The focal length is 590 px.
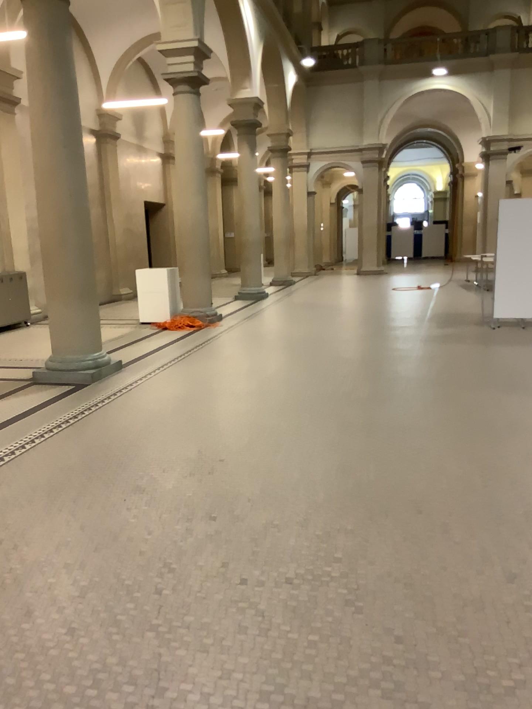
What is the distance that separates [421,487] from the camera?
11.4 feet

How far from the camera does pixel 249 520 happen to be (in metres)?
3.15

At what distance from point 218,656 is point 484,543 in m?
1.42

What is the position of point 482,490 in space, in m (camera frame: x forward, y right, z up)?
(3.40, 1.26, -0.83)

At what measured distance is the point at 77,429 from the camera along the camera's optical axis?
4754mm

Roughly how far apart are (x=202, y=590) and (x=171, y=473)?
1349 millimetres

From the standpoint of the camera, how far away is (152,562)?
2.77 metres

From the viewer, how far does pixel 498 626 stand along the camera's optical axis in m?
2.25

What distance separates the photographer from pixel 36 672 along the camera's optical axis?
209 cm

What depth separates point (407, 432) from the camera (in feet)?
14.5

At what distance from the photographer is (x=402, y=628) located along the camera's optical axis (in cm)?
224

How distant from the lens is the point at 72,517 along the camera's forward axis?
3242mm

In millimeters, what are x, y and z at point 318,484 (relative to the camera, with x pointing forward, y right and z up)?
(3562, 327, -839)

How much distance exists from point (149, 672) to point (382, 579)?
3.46 feet

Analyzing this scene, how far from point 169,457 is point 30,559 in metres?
1.39

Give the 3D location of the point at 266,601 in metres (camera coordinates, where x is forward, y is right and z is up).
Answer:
(2.44, 0.00, -1.06)
